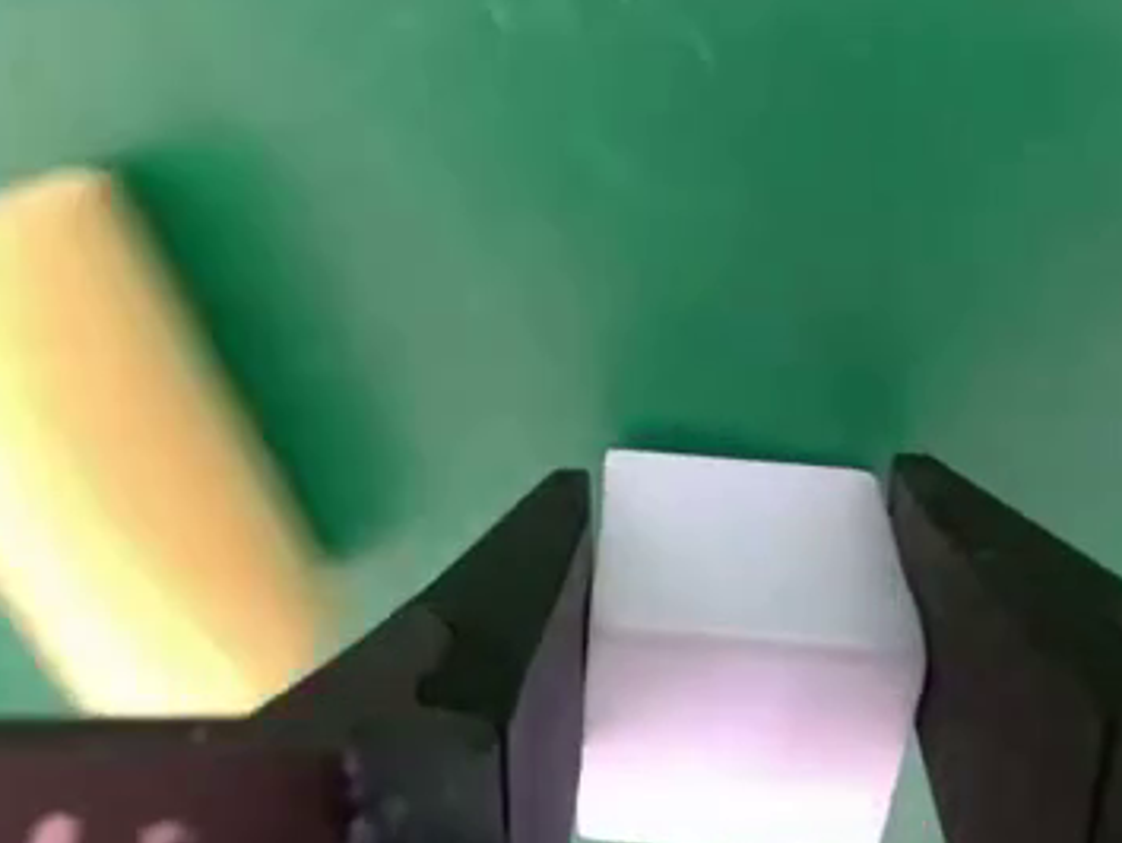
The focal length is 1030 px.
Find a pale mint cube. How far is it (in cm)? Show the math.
Location: (746, 610)
Opposite edges: (591, 644), (923, 671)
Size in pixels = √((923 - 591)² + (671 - 644)²) = 333 px
Real size ≈ 2.8 cm
Distance = focal length · real size / size in pixels = 1030 · 2.8 / 333 = 8.7 cm
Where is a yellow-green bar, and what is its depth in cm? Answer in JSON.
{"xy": [83, 435], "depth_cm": 10.3}
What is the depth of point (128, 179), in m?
0.122
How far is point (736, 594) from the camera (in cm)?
8.9
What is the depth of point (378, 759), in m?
0.043
